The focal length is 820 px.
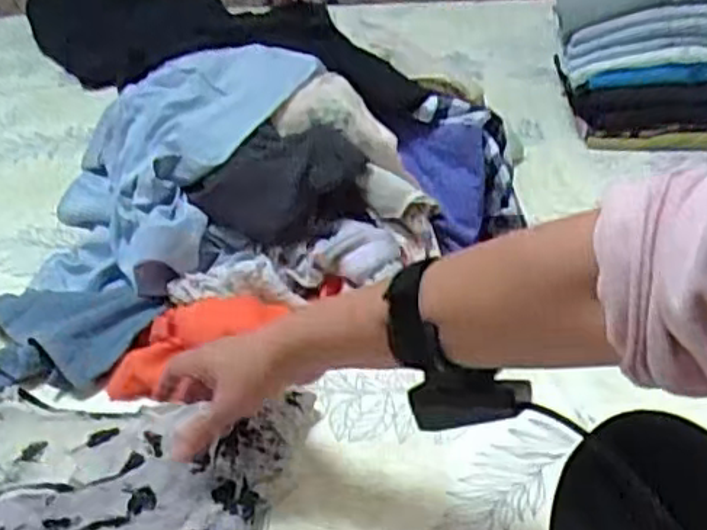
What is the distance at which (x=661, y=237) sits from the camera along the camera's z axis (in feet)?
1.08

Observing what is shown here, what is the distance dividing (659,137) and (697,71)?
0.10m

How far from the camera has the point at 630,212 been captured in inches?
13.60

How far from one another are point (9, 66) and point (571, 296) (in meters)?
1.43

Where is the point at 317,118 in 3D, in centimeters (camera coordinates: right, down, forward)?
(-3.7, -15.0, 84.6)

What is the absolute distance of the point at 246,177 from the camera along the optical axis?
0.81m

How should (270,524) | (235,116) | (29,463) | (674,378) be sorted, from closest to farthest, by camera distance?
(674,378)
(270,524)
(29,463)
(235,116)

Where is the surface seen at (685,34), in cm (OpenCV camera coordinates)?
(44.3, -30.8, 107.9)

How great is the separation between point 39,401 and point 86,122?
0.64m

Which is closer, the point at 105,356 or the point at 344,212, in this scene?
the point at 105,356

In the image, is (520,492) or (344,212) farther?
(344,212)

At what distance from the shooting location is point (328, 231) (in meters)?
0.84

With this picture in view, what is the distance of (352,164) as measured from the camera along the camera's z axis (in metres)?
0.84

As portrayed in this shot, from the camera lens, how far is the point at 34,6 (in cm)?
158.5

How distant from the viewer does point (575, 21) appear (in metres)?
1.16

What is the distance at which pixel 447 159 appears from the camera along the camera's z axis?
867 mm

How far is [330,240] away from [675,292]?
21.24 inches

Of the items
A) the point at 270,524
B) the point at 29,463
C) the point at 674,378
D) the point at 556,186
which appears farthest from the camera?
the point at 556,186

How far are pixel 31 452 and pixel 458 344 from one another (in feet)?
1.37

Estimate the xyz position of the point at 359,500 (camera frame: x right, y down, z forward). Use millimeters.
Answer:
(5, 182, 629)

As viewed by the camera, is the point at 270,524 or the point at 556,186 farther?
the point at 556,186

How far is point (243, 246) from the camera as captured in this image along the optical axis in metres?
0.81

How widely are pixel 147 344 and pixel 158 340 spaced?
0.106ft
